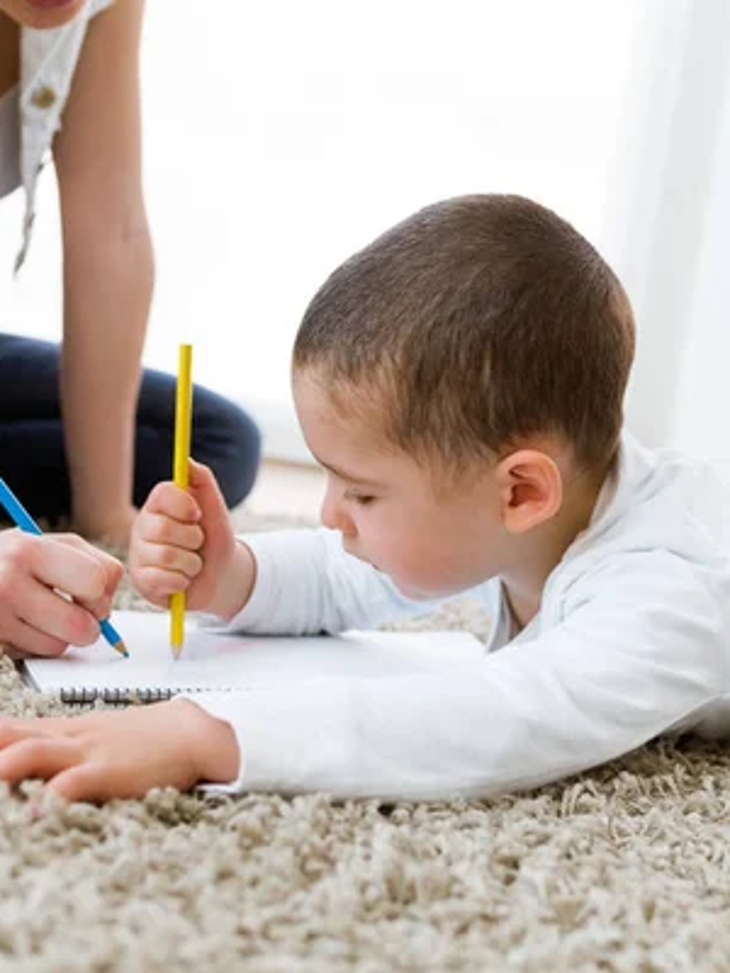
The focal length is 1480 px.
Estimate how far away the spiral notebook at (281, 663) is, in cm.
93.8
